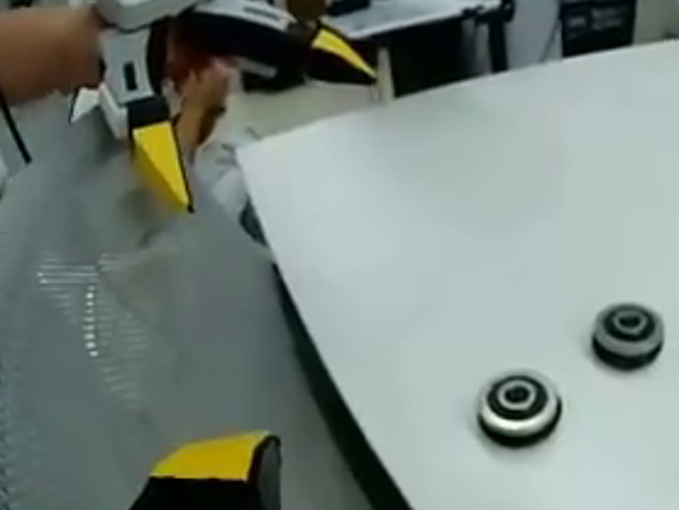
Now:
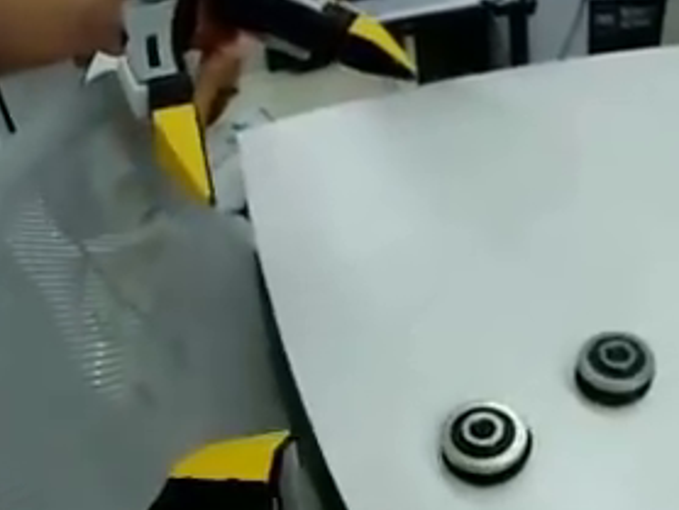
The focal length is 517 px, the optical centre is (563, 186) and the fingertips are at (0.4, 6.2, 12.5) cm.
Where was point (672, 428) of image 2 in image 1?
out of view
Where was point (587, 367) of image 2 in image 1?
[603, 334]
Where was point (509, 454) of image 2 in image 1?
[541, 417]
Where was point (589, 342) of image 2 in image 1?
[603, 313]
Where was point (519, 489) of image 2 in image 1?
[552, 449]
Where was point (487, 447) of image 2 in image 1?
[521, 411]
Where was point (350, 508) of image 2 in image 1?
[396, 478]
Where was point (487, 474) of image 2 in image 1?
[522, 436]
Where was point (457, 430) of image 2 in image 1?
[494, 397]
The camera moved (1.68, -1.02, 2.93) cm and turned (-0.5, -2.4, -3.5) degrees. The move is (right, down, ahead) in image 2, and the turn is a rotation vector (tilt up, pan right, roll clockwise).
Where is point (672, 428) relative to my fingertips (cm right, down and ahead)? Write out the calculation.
Same point in image 1: out of view, so can't triangulate
Estimated depth ≈ 24.5 cm
Right of the camera ≈ 5.7 cm
Down from the camera ≈ 12.6 cm
From the fingertips = (right, down, depth) − fingertips = (5.7, 12.6, 24.5) − (0.4, 6.2, 12.5) = (5.3, 6.4, 12.0) cm
Would closing now pinch that exact spot? no
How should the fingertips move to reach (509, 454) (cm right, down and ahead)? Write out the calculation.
Same point in image 1: (541, 417)
Lens distortion: too large to triangulate
Estimated depth ≈ 21.0 cm
Right of the camera ≈ -2.5 cm
Down from the camera ≈ 12.1 cm
From the fingertips = (right, down, depth) − fingertips = (-2.5, 12.1, 21.0) − (0.4, 6.2, 12.5) = (-2.9, 5.9, 8.5) cm
Would closing now pinch that exact spot? no
